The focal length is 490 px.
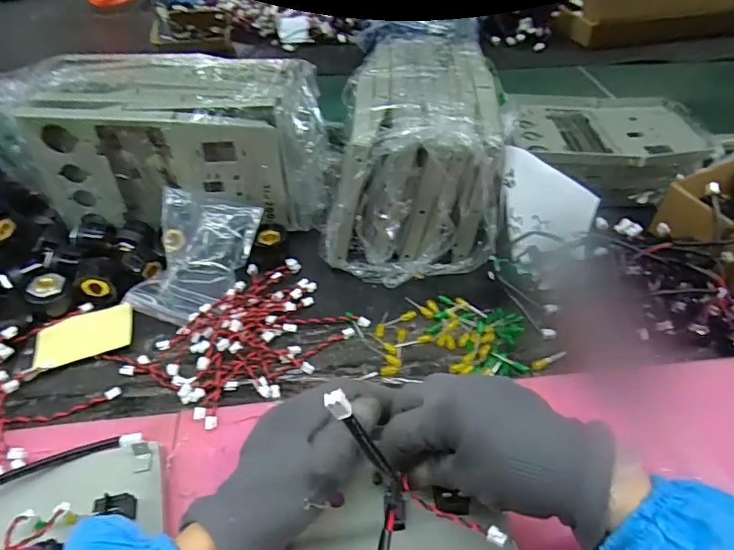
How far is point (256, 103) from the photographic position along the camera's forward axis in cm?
45.6

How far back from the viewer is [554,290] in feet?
1.57

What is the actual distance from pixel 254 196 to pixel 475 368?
11.16 inches

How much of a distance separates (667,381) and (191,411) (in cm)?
40.5

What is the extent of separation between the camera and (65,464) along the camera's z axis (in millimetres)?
357

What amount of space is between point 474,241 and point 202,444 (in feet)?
1.06

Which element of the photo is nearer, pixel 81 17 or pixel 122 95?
pixel 122 95

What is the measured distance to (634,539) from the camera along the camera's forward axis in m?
0.24

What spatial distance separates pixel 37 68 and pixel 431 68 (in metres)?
0.40

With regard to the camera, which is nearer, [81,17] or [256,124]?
[256,124]

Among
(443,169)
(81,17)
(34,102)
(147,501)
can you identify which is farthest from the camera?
(81,17)

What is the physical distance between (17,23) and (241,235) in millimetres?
1016

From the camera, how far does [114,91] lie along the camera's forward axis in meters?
0.49

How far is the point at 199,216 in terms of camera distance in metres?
0.50

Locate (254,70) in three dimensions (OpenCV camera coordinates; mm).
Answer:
(-117, -214, 515)

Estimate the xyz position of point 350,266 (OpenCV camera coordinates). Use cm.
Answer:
(-1.8, -0.9, 51.6)

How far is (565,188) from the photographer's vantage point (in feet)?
1.78

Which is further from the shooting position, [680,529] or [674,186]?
[674,186]

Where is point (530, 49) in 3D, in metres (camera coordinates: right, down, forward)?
(0.322, -0.445, 0.960)

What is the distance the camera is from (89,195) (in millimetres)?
511

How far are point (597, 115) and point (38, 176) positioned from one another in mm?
648

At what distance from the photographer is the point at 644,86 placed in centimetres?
107.6

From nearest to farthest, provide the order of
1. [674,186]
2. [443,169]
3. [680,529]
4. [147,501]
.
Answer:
[680,529] < [147,501] < [443,169] < [674,186]
